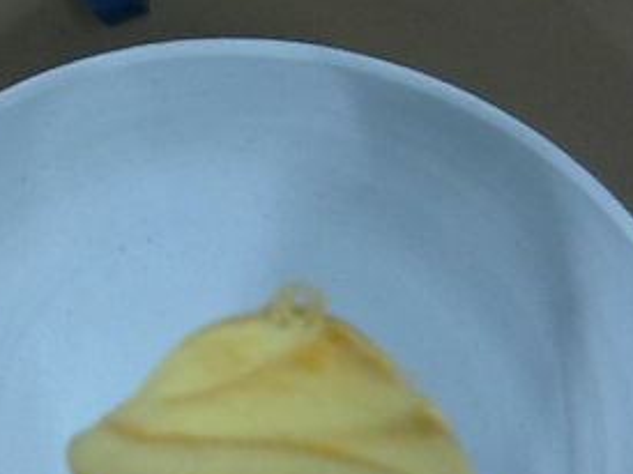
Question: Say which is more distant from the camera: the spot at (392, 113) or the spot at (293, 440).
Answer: The spot at (392, 113).

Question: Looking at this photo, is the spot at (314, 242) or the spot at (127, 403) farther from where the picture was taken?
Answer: The spot at (314, 242).

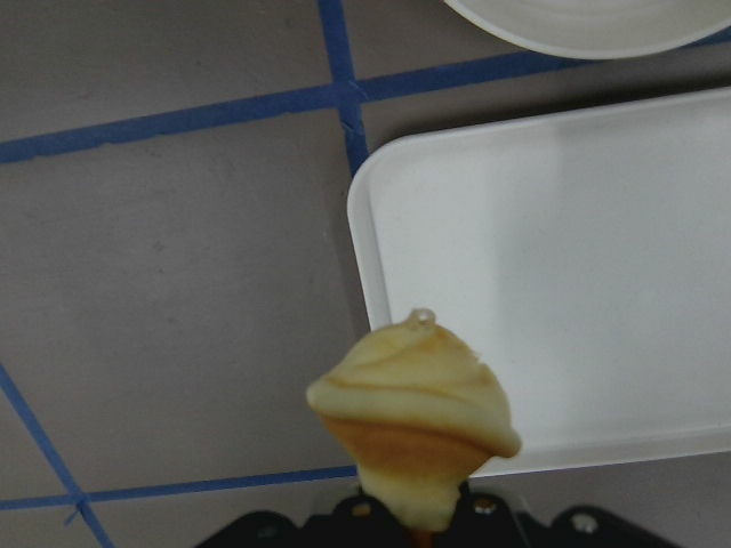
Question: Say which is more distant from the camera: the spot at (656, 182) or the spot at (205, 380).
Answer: The spot at (205, 380).

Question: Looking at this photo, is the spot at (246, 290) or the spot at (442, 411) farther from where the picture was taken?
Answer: The spot at (246, 290).

